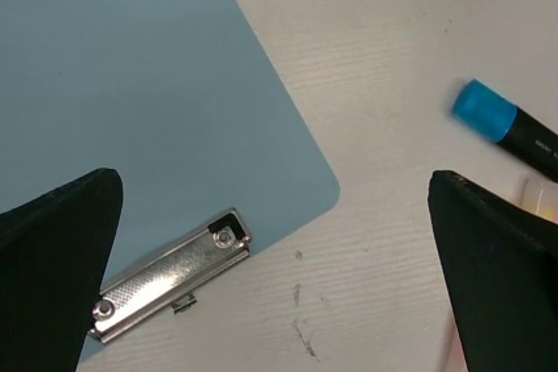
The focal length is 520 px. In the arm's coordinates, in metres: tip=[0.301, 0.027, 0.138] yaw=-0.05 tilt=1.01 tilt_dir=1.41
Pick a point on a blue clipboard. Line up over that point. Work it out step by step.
Blue clipboard: at (60, 33)
Spot straight below the gripper: (237, 184)
Offset right in the image ≈ -0.098 m
Offset up in the image ≈ 0.082 m
Image right, in the arm's axes = (cos(yaw), sin(yaw)) = (cos(-0.05), sin(-0.05)) = (0.999, -0.050)
Image up, in the arm's axes = (-sin(yaw), cos(yaw)) = (0.050, 0.999)
Move = offset right * image right + offset up * image up = -0.098 * (0.999, -0.050) + 0.082 * (0.050, 0.999) = (-0.094, 0.087) m
New position = tip + move = (0.301, 0.027) + (-0.094, 0.087) = (0.207, 0.114) m
Distance to move = sqrt((-0.094)^2 + 0.087^2) = 0.128 m
Lined up to begin with (within 0.02 m)? 0.128 >= 0.02, so no
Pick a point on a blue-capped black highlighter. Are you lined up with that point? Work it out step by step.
Blue-capped black highlighter: at (482, 108)
Spot straight below the gripper: (237, 184)
Offset right in the image ≈ 0.142 m
Offset up in the image ≈ 0.044 m
Image right, in the arm's axes = (cos(yaw), sin(yaw)) = (cos(-0.05), sin(-0.05)) = (0.999, -0.050)
Image up, in the arm's axes = (-sin(yaw), cos(yaw)) = (0.050, 0.999)
Move = offset right * image right + offset up * image up = 0.142 * (0.999, -0.050) + 0.044 * (0.050, 0.999) = (0.144, 0.037) m
New position = tip + move = (0.301, 0.027) + (0.144, 0.037) = (0.445, 0.064) m
Distance to move = sqrt(0.144^2 + 0.037^2) = 0.149 m
Lined up (within 0.02 m)? 0.149 >= 0.02, so no
